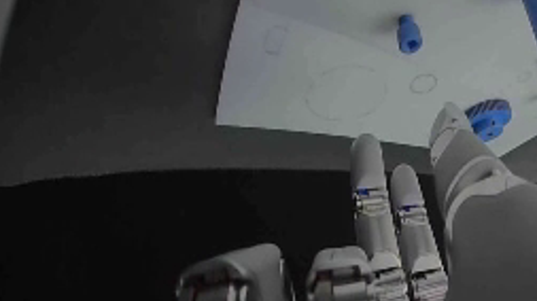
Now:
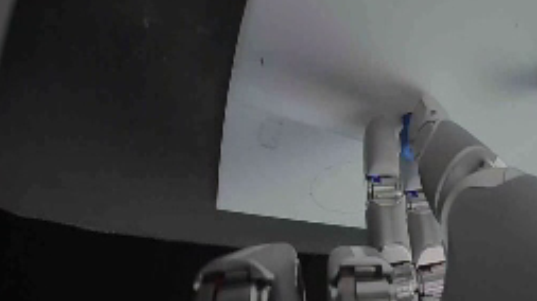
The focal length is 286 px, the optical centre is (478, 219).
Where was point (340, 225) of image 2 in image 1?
[332, 135]
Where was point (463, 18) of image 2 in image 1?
out of view
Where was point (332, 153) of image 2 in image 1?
[330, 56]
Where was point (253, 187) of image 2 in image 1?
[253, 98]
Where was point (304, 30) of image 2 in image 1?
out of view
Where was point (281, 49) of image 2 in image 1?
out of view
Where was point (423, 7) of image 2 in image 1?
out of view
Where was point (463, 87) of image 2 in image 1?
out of view
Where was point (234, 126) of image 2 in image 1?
[242, 36]
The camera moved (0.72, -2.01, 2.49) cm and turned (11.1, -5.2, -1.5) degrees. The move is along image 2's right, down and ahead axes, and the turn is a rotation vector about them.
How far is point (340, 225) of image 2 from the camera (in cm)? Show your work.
Same point in image 1: (332, 135)
Lens distortion: too large to triangulate
Depth by eye ≈ 21.7 cm
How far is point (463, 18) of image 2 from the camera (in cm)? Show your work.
Same point in image 1: out of view, so can't triangulate
Depth by eye ≈ 9.4 cm
